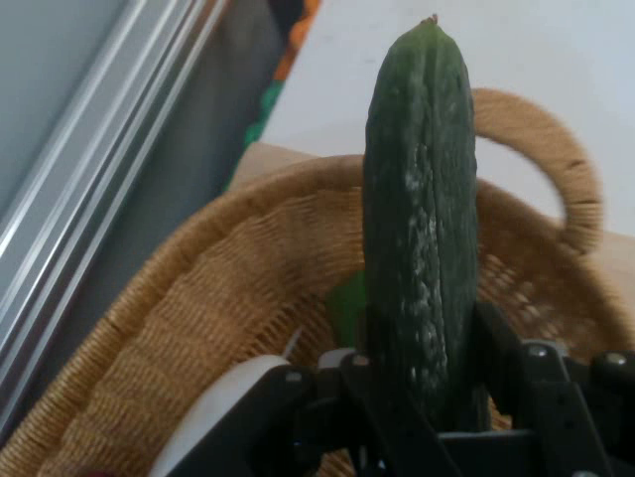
What is the direct line distance between the spot at pixel x=593, y=86 and the cucumber at x=421, y=219?
(A) 34.4 centimeters
(B) 20.4 centimeters
A

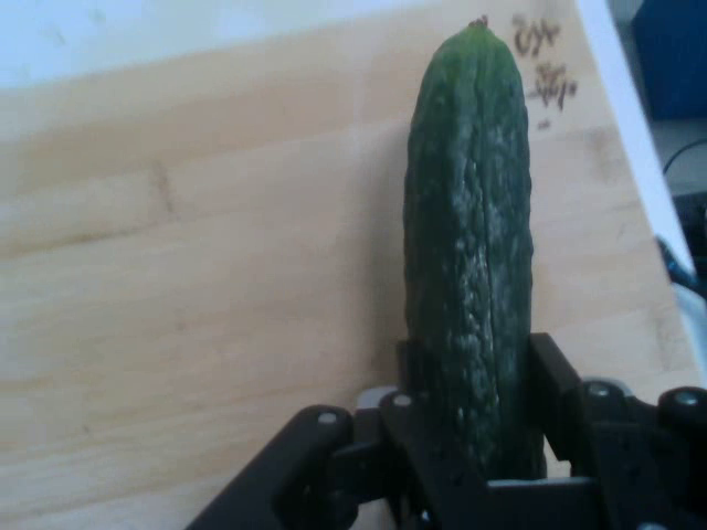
What is the direct line distance between the cucumber at x=470, y=243 and the board at x=199, y=287?
(A) 8.0 centimeters
(B) 2.3 centimeters
(C) 4.3 centimeters
A

